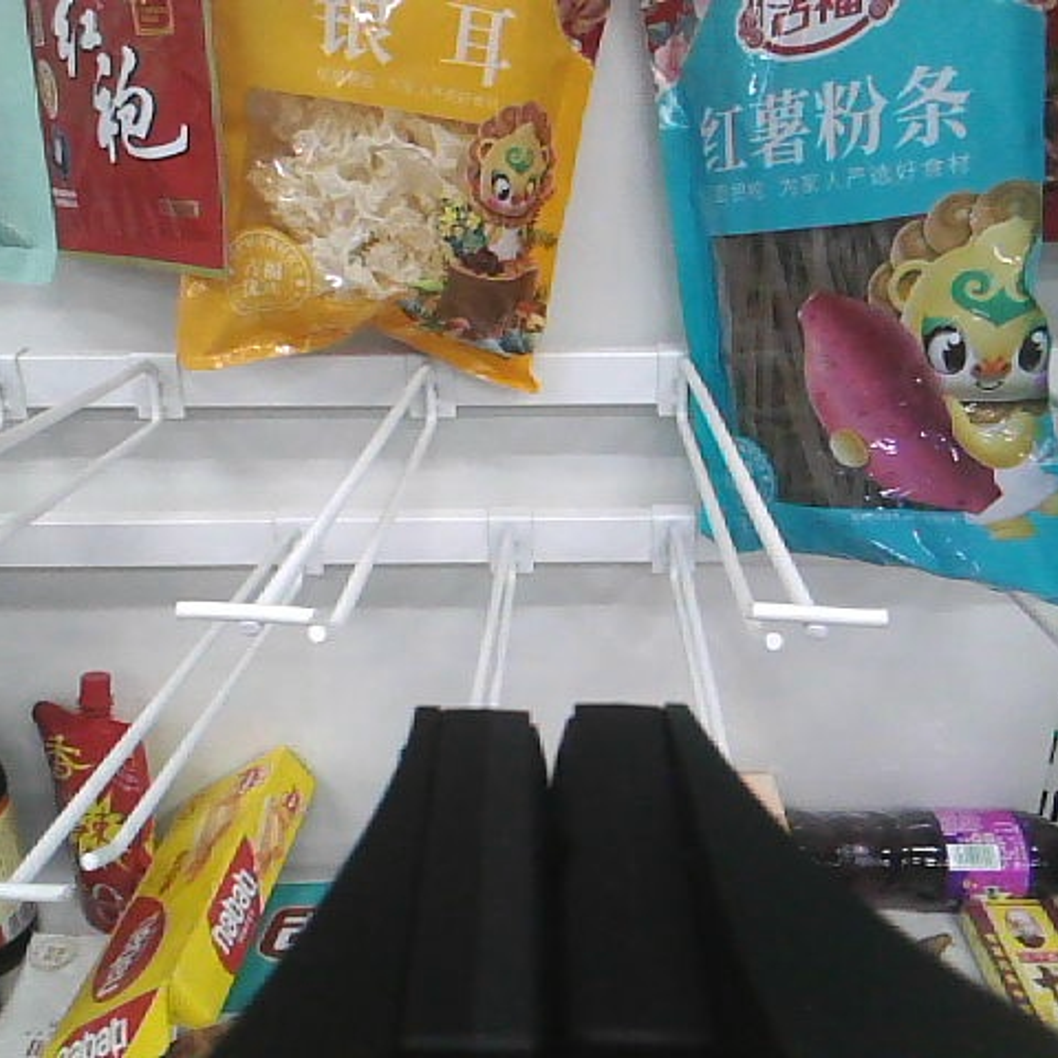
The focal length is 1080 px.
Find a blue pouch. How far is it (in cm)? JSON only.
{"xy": [851, 142], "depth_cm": 46.8}
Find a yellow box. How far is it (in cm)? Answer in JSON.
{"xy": [162, 979], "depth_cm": 53.9}
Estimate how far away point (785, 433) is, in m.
0.534
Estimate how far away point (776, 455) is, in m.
0.544
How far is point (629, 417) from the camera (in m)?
0.624
